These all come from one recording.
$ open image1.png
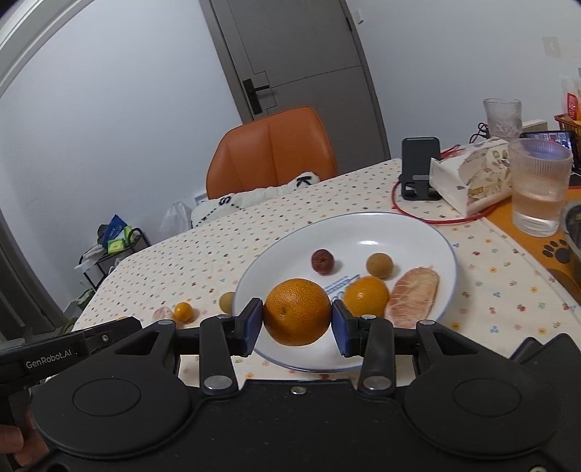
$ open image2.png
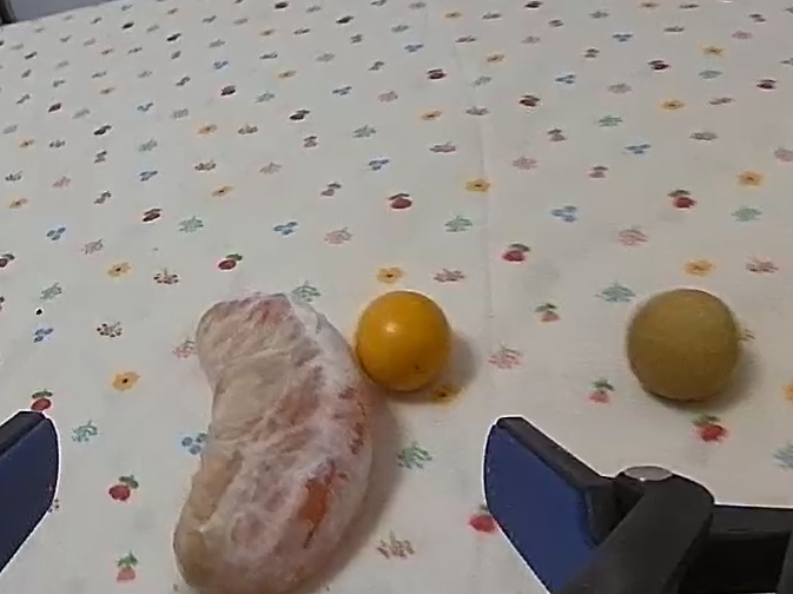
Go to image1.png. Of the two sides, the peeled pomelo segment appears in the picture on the right.
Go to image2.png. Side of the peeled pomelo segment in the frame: left.
